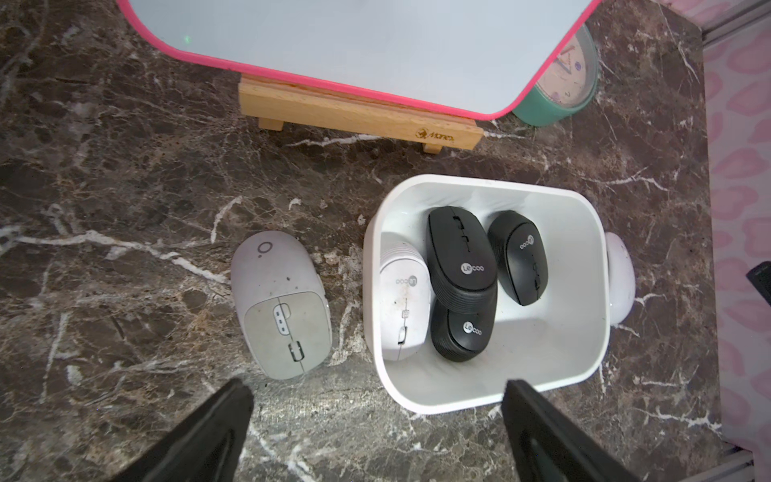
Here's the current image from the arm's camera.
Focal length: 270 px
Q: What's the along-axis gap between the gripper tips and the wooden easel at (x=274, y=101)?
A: ~13.3 cm.
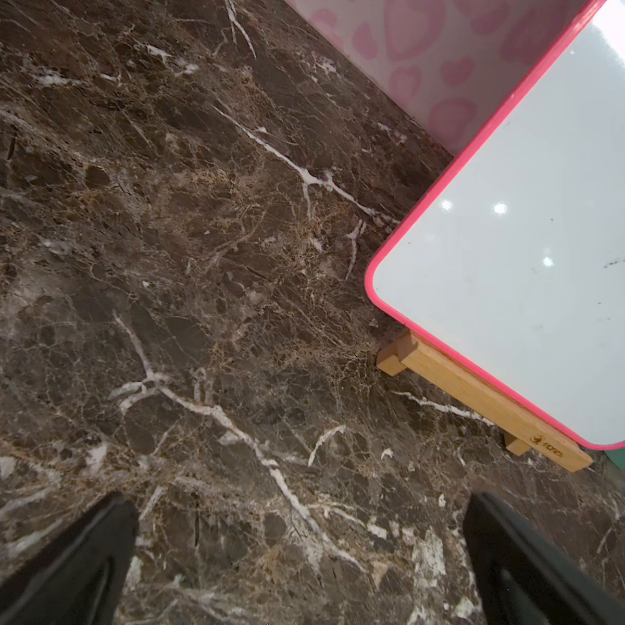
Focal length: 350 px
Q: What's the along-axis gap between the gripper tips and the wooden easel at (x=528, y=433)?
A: ~14.0 cm.
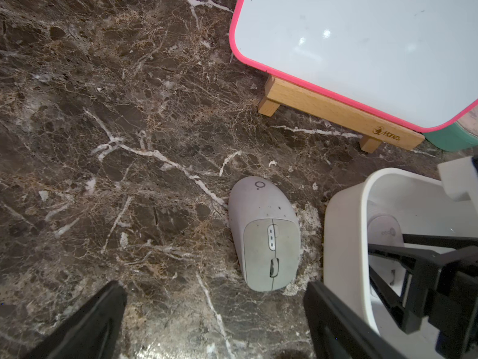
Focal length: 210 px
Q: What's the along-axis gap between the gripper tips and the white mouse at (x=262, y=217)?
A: ~9.2 cm.
